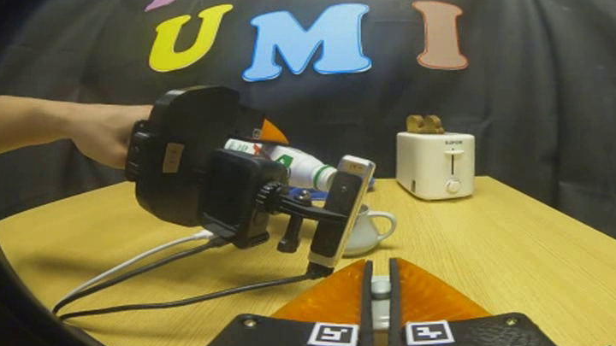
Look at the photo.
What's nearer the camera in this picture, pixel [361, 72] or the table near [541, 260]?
Between pixel [361, 72] and the table near [541, 260], the one closer to the camera is the table near [541, 260].

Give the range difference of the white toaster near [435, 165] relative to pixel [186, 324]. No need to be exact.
Measured from the camera, the white toaster near [435, 165] sits behind pixel [186, 324] by 0.29m.

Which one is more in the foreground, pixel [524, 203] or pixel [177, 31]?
Out of pixel [524, 203] and pixel [177, 31], closest to the camera is pixel [524, 203].

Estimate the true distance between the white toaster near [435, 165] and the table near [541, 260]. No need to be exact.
As the crow flies, the white toaster near [435, 165] to the table near [541, 260] is 0.30m.

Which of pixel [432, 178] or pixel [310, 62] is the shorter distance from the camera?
Pixel [432, 178] and pixel [310, 62] differ in depth, and the closer of them is pixel [432, 178].

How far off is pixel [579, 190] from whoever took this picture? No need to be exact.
From the lens, pixel [579, 190] is about 0.38m away.

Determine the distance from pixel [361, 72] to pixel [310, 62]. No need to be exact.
Pixel [310, 62] lies at a distance from pixel [361, 72] of about 0.14m.

